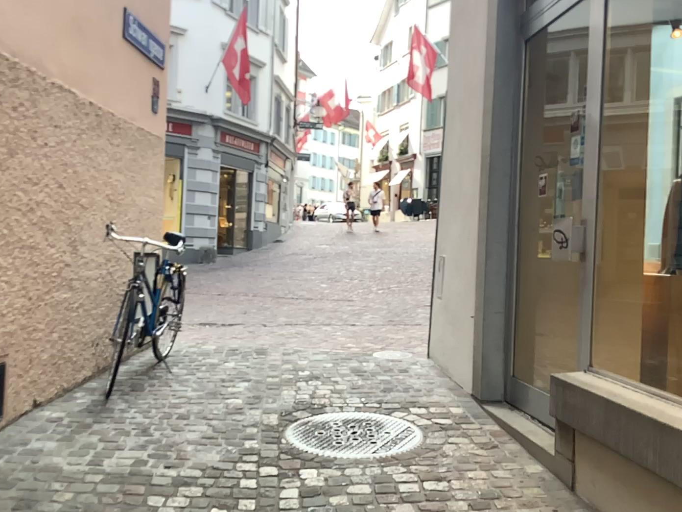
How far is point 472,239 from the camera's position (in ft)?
15.8

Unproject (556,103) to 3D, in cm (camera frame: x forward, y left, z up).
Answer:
(471, -129, 91)

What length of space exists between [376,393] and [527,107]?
6.53 ft

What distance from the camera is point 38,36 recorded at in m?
4.10

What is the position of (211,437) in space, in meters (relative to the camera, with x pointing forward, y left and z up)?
(4.05, 0.67, -0.95)

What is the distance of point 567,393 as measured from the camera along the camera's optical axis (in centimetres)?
313

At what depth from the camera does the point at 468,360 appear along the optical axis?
479 centimetres

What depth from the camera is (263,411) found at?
4.54 meters

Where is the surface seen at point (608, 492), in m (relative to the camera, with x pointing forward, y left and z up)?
(2.88, -0.97, -0.86)

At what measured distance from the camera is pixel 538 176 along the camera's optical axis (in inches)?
184

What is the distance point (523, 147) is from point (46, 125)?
2714 millimetres

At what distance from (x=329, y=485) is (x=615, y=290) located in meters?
2.36

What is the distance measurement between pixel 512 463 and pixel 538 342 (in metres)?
1.14

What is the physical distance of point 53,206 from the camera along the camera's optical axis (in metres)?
4.39

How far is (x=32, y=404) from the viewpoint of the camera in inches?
170

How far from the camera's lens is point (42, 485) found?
3.25 m
